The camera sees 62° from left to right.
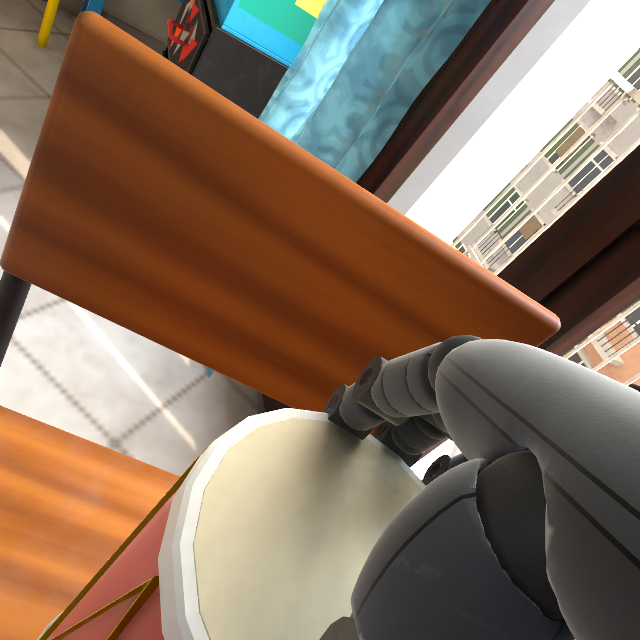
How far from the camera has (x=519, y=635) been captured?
0.075 meters

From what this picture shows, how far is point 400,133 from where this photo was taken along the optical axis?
1103 millimetres

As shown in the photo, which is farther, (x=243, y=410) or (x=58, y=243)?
(x=243, y=410)

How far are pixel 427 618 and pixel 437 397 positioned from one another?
1.98 inches

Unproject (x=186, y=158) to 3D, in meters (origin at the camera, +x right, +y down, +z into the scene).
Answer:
(-0.077, -0.093, 0.307)

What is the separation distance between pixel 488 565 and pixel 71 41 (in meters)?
0.304

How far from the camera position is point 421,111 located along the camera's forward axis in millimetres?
1062

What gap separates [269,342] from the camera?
1.294 feet

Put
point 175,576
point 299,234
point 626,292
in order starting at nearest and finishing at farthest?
point 175,576
point 299,234
point 626,292

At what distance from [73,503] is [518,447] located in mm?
493

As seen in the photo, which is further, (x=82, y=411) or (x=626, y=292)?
(x=82, y=411)

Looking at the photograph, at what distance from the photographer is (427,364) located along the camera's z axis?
0.143 m

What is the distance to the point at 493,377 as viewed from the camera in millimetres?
104

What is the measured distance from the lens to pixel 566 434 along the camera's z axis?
3.07 inches

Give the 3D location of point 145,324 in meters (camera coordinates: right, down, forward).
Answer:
(-0.128, 0.003, 0.390)

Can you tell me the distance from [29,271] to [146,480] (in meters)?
0.261

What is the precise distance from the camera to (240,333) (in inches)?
15.36

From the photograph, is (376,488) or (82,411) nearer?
(376,488)

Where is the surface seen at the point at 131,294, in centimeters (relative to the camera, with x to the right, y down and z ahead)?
(-13.2, -1.8, 37.3)

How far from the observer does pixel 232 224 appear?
333 millimetres

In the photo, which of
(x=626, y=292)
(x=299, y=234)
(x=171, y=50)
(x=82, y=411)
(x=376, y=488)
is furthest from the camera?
(x=171, y=50)

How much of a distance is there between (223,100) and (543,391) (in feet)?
0.840

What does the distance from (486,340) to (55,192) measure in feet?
0.969
